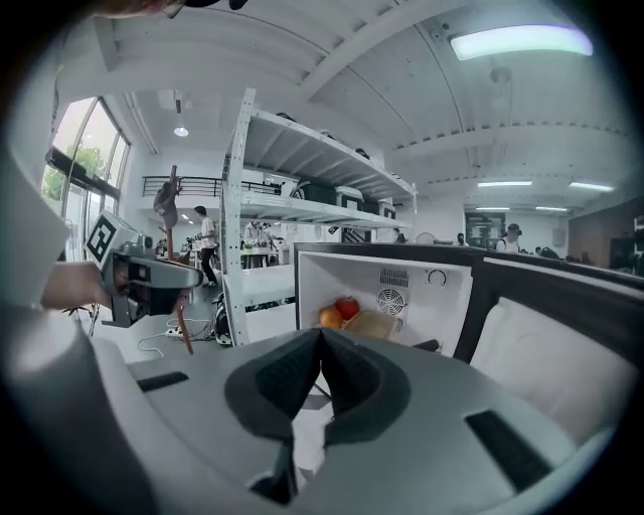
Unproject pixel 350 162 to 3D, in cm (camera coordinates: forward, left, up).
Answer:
(102.1, -21.6, 69.1)

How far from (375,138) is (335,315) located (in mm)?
2680

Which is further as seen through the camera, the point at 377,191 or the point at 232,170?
the point at 377,191

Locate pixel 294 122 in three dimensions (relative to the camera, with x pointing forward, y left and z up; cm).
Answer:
(63.1, 14.1, 68.8)

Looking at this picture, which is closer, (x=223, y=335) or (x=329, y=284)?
(x=329, y=284)

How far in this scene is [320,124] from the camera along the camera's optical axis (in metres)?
1.550

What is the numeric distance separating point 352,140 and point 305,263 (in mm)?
2217

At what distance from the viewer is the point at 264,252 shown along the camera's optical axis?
2786 millimetres

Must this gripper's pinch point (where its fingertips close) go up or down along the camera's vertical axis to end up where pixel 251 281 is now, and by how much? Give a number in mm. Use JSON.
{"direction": "down", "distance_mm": 94}

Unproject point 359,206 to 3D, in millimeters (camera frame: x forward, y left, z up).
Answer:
(1265, -331, 421)

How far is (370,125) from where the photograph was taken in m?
1.724

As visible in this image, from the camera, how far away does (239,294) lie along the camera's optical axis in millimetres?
561

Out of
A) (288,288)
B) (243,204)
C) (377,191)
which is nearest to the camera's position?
(243,204)

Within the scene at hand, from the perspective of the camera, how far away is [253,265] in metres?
2.663

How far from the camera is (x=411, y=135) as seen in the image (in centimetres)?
179.6

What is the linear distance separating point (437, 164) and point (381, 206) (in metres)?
2.373

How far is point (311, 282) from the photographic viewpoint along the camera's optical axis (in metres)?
0.446

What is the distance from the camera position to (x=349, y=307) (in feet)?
1.541

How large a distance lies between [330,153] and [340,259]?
0.798 metres

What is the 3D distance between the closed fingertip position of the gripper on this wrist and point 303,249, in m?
0.302

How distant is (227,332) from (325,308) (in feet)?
3.814

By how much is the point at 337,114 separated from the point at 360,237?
4186mm

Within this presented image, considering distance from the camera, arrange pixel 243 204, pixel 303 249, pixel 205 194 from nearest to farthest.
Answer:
1. pixel 303 249
2. pixel 243 204
3. pixel 205 194

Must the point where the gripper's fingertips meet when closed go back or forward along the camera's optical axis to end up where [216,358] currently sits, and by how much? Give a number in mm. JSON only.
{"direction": "back", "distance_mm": 54}

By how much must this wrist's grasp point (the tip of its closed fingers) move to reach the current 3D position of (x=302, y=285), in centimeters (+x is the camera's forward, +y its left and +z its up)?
(32.0, 4.8, -3.3)

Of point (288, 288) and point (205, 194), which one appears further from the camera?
point (205, 194)

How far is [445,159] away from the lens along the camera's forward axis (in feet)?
7.107
